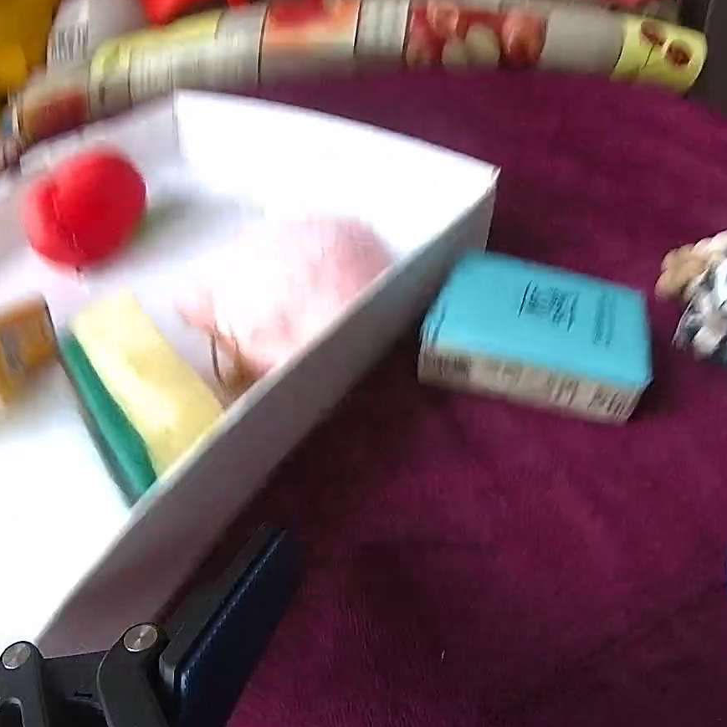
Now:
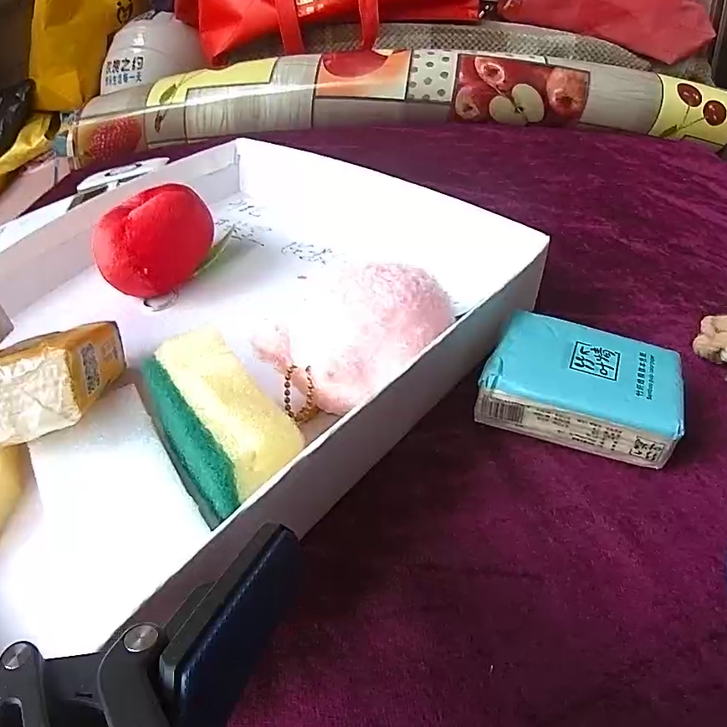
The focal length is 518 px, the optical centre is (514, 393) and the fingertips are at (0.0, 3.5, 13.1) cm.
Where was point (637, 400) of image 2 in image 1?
[596, 347]
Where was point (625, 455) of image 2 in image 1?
[584, 408]
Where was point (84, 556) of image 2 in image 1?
[20, 551]
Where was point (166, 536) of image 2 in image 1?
[88, 522]
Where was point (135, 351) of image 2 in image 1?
[67, 327]
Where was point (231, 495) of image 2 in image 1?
[147, 473]
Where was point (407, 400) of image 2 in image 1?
[340, 358]
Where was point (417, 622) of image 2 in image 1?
[359, 606]
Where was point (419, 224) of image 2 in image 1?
[361, 170]
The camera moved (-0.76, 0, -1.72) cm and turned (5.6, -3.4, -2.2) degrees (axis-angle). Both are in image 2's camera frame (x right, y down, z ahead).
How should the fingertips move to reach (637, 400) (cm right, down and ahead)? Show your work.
Same point in image 1: (596, 347)
Lens distortion: too large to triangulate
Depth by eye ≈ 17.8 cm
Right of the camera = (x − centre x) × depth ÷ focal length = (637 − 514) × 17.8 ÷ 518 = 4.2 cm
Down from the camera = (y − centre y) × depth ÷ focal length = (400 − 393) × 17.8 ÷ 518 = 0.2 cm
Offset = (right, down, depth) − fingertips = (4.2, 0.2, 17.8) − (0.0, 3.5, 13.1) = (4.2, -3.3, 4.7) cm
Between the fingers? no
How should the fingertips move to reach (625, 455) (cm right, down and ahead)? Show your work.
Same point in image 1: (584, 408)
Lens distortion: too large to triangulate
Depth by eye ≈ 18.5 cm
Right of the camera = (x − centre x) × depth ÷ focal length = (625 − 514) × 18.5 ÷ 518 = 4.0 cm
Down from the camera = (y − centre y) × depth ÷ focal length = (455 − 393) × 18.5 ÷ 518 = 2.2 cm
Offset = (right, down, depth) − fingertips = (4.0, 2.2, 18.5) − (0.0, 3.5, 13.1) = (4.0, -1.3, 5.4) cm
Between the fingers? no
